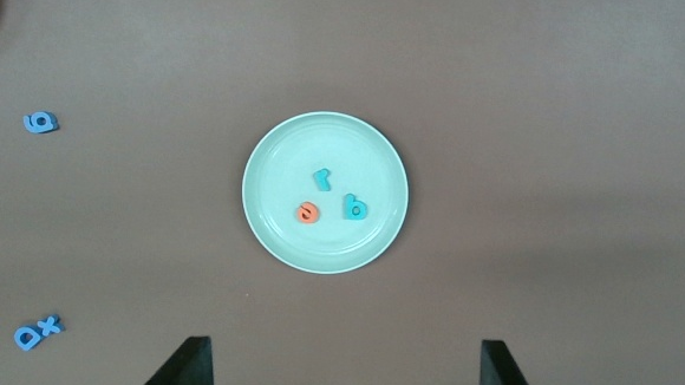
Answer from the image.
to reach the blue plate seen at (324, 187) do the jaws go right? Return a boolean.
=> False
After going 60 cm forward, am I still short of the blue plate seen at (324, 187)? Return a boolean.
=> False
